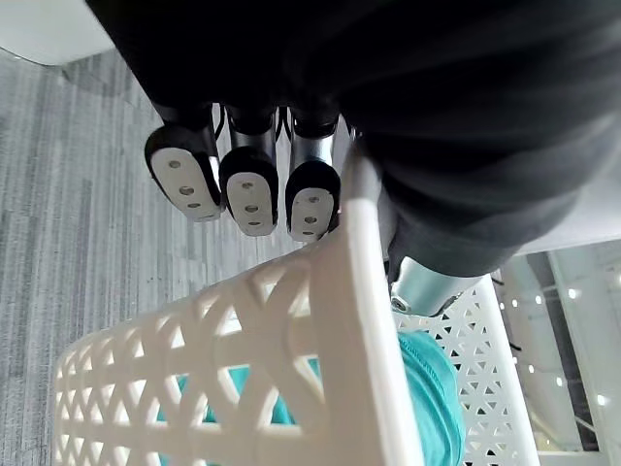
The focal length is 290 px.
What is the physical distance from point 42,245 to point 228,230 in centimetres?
63.8

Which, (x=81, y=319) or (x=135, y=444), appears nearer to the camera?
(x=135, y=444)

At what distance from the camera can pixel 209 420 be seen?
0.289 feet

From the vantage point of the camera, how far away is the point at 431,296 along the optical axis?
92 millimetres

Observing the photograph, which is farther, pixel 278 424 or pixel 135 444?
pixel 135 444

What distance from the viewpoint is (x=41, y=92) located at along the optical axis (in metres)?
0.66

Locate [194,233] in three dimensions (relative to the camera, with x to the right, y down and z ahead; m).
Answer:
(-0.434, -0.037, 1.031)

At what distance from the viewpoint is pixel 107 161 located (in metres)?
0.78

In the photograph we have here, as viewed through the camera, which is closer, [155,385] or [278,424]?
[278,424]

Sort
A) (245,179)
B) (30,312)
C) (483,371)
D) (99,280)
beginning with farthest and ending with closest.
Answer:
(99,280)
(30,312)
(483,371)
(245,179)

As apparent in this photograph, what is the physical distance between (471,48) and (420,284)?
63 millimetres

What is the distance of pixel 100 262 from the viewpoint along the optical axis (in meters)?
0.72

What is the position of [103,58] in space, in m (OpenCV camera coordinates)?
(-0.611, -0.529, 0.826)

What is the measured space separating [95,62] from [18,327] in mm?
709

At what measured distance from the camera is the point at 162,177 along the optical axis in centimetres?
9.8

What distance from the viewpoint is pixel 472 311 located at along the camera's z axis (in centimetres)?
21.3

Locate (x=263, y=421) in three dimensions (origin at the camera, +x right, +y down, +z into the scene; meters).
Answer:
(-0.013, 0.043, 0.070)

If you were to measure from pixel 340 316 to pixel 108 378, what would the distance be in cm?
13.1

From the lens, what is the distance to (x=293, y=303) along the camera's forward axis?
0.221 ft

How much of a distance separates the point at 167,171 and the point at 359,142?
0.07 meters

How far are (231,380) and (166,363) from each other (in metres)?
0.04

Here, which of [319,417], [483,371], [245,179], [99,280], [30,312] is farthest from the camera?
[99,280]

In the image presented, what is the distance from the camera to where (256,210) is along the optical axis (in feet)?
0.38
